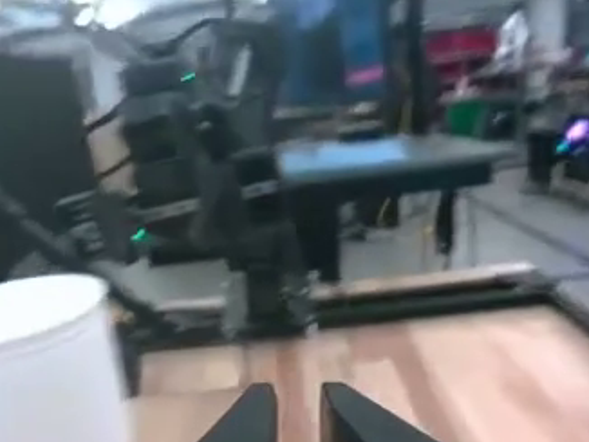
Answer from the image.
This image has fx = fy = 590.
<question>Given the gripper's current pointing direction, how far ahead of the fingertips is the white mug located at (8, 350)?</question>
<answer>0.109 m more.</answer>
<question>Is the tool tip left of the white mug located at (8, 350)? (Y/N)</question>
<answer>N</answer>
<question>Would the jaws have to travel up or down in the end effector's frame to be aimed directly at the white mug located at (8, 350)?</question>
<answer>It's down in the gripper's frame.</answer>
